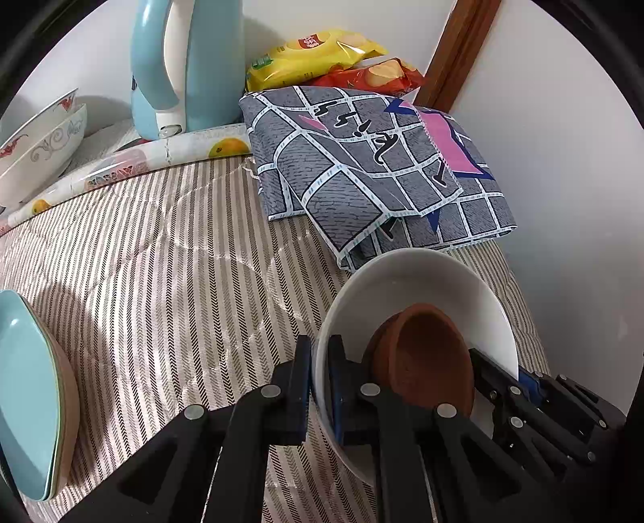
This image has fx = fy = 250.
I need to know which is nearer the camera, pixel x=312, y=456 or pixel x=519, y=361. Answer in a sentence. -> The nearer to the camera, of pixel x=312, y=456 and pixel x=519, y=361, is pixel x=312, y=456.
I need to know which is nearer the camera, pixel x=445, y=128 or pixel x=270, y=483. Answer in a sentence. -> The nearer to the camera, of pixel x=445, y=128 and pixel x=270, y=483, is pixel x=270, y=483.
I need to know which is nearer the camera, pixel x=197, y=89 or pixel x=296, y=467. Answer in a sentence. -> The nearer to the camera, of pixel x=197, y=89 and pixel x=296, y=467, is pixel x=296, y=467.
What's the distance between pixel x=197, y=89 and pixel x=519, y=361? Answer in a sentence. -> distance from pixel x=197, y=89 to pixel x=519, y=361 is roughly 16.3 in
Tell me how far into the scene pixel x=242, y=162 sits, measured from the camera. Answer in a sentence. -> The z-distance from the camera to pixel x=242, y=162 is 8.6 in.
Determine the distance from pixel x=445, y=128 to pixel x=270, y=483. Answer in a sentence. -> Measured point to point, pixel x=445, y=128 and pixel x=270, y=483 are 14.2 in apart.
